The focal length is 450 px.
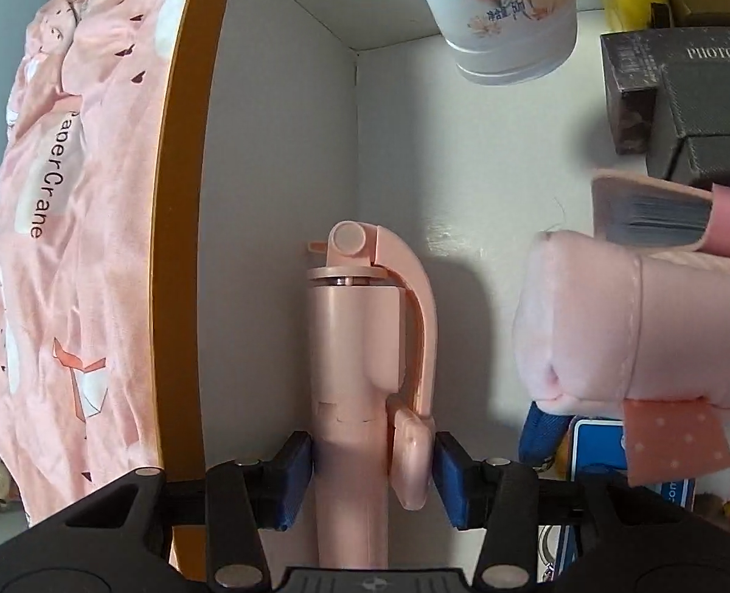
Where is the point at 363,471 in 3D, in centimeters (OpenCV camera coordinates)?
(-0.1, 5.4, 13.3)

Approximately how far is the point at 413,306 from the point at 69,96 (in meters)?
0.608

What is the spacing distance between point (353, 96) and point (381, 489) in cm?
17.4

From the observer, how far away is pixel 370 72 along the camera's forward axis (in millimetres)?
198

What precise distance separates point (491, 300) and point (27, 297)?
0.528m

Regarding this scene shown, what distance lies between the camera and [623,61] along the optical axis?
10.2 centimetres

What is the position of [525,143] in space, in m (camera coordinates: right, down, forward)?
(0.062, -0.061, 0.162)

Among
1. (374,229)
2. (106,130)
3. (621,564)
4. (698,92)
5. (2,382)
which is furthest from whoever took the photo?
(2,382)

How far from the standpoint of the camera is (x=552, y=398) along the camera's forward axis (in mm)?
74

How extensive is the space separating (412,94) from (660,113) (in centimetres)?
11.3

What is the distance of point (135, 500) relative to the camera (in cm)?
7.6

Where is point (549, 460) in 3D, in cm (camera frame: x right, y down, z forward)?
(5.4, 4.7, 11.8)

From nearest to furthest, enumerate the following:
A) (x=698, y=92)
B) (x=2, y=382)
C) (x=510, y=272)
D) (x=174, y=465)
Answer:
1. (x=698, y=92)
2. (x=174, y=465)
3. (x=510, y=272)
4. (x=2, y=382)

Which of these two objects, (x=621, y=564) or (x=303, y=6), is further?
(x=303, y=6)

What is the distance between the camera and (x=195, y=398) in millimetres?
114

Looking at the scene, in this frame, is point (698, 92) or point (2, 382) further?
point (2, 382)

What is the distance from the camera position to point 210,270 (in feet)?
0.405

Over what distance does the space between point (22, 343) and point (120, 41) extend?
1.264 ft

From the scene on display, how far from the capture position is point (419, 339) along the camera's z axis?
142 mm

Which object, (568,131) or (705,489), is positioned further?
(568,131)

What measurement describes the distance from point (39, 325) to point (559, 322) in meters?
0.544

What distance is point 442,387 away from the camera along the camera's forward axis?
175 millimetres

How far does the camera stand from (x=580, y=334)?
0.218 feet
